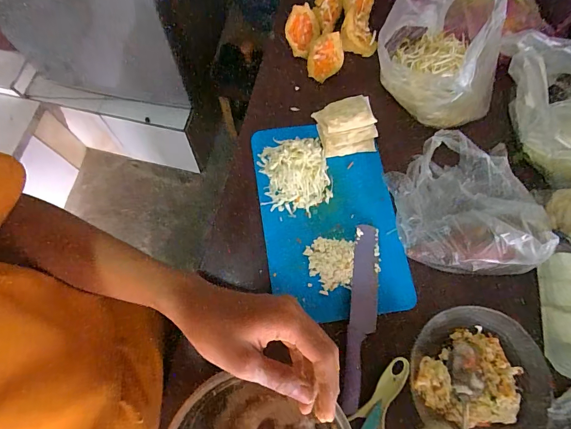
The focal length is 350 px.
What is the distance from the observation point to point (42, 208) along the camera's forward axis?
1.129 ft

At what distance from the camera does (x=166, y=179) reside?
1.505m

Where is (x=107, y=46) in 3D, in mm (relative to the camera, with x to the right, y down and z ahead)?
(-551, -517, 1065)

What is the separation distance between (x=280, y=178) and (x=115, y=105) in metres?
0.981

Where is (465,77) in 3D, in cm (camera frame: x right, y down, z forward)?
(22.5, -17.2, 43.9)

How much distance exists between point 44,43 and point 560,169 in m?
1.339

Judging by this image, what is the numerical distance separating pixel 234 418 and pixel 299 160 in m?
0.326

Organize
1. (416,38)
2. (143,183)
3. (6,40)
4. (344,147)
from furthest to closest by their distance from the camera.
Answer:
(143,183) > (6,40) > (416,38) > (344,147)

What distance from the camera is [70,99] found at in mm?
1168

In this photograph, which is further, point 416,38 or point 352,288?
point 416,38

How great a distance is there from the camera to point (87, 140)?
1.379 meters

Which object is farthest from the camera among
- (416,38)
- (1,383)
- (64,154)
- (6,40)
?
(64,154)

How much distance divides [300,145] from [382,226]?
16.4cm

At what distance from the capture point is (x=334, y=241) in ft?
1.576

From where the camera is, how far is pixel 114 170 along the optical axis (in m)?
1.481

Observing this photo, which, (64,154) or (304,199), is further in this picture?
(64,154)

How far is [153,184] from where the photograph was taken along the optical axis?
1508 millimetres

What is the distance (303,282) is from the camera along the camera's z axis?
469 millimetres

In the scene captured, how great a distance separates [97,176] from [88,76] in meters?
0.475

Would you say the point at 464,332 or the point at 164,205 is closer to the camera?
the point at 464,332

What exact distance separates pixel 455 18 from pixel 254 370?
55.3 cm

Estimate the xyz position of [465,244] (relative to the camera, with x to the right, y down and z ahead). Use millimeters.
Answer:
(224, 37, 439)

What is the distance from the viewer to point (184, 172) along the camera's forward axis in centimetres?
149.2
